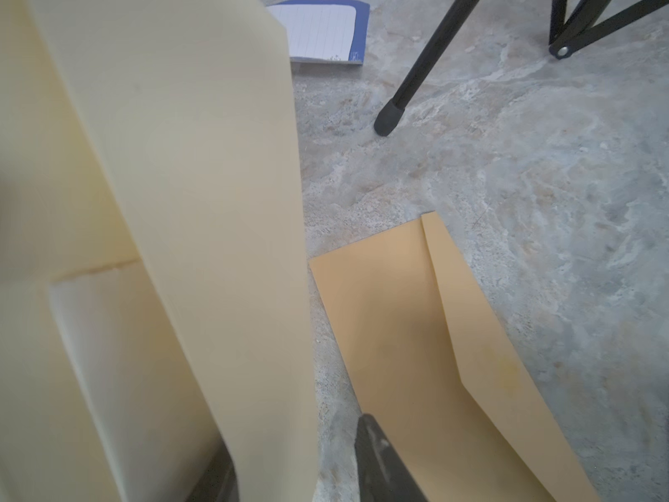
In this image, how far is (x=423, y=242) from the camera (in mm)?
236

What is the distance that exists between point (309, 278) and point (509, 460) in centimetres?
16.7

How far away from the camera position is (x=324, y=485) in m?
0.171

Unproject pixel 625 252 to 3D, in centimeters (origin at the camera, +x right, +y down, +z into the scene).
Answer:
(21.3, 0.2, 23.4)

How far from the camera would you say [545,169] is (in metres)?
0.262

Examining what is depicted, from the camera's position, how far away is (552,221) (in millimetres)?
244

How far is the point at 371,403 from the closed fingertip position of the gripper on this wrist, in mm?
112

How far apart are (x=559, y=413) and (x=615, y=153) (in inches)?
8.16

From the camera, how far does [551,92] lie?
0.293 metres

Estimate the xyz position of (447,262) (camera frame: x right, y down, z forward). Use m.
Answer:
(0.086, 0.009, 0.229)

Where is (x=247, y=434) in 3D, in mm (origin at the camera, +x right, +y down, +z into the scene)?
(-25, 48, 75)

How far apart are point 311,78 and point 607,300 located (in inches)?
12.08

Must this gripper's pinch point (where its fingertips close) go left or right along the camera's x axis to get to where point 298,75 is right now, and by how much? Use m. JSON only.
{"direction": "left", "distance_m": 0.030}

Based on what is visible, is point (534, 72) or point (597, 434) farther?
point (534, 72)

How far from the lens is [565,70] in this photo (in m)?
0.302

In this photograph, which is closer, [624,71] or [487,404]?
[487,404]

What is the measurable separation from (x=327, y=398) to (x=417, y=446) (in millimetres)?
63

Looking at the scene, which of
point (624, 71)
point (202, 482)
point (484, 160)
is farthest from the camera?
point (624, 71)

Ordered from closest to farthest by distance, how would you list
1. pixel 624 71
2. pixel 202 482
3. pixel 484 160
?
pixel 202 482
pixel 484 160
pixel 624 71

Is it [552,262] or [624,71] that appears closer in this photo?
[552,262]

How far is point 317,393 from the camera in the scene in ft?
0.624

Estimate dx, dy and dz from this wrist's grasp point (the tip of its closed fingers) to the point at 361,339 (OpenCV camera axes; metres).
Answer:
(0.028, 0.005, 0.113)

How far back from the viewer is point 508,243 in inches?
9.30

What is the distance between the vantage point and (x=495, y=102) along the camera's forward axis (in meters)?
0.289

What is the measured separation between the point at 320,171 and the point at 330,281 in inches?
3.88

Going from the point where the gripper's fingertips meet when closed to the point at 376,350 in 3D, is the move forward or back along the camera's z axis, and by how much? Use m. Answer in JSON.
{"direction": "forward", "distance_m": 0.111}

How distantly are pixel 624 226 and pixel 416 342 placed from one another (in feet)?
0.599
